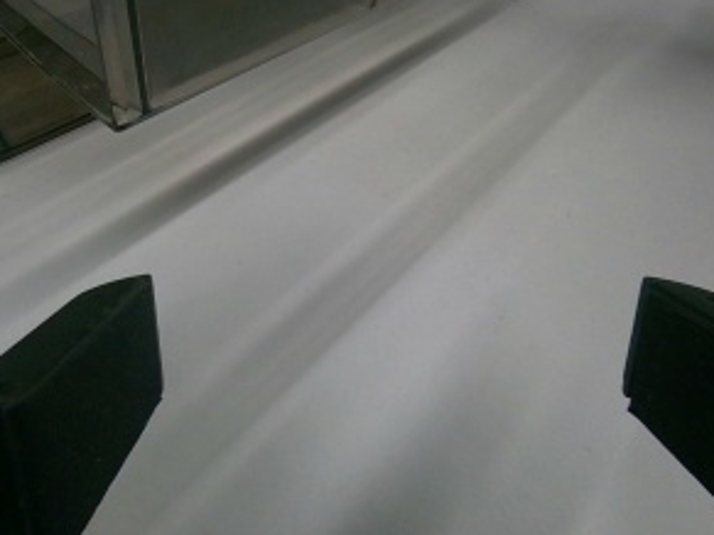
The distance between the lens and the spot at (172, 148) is 0.193 m.
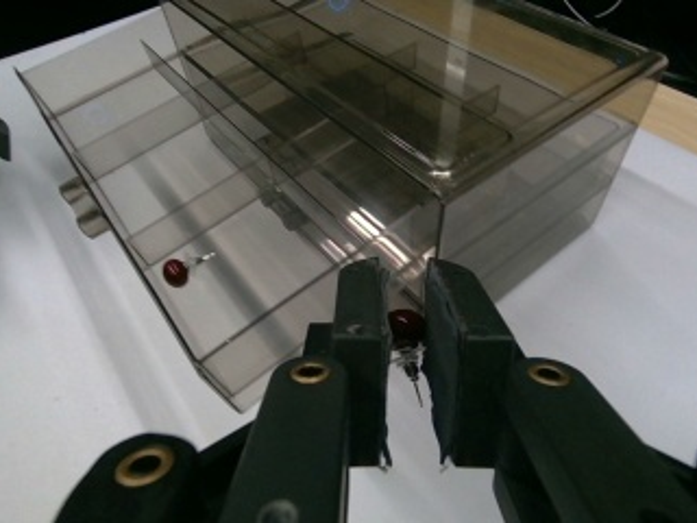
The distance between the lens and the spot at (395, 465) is 0.200 m.
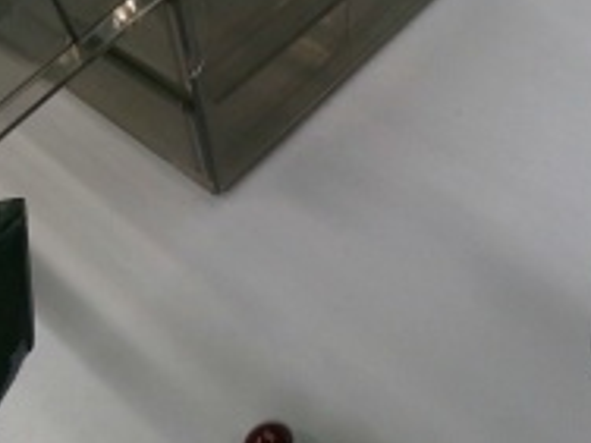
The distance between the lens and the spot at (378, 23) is 0.206 m.
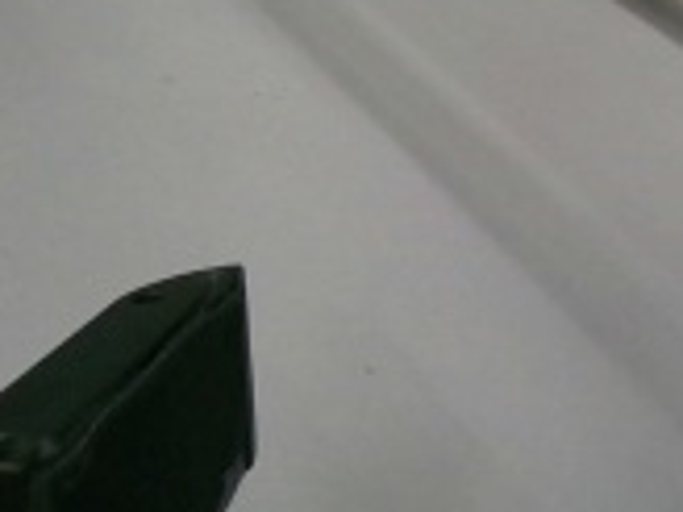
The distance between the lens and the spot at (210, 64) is 0.221 m.
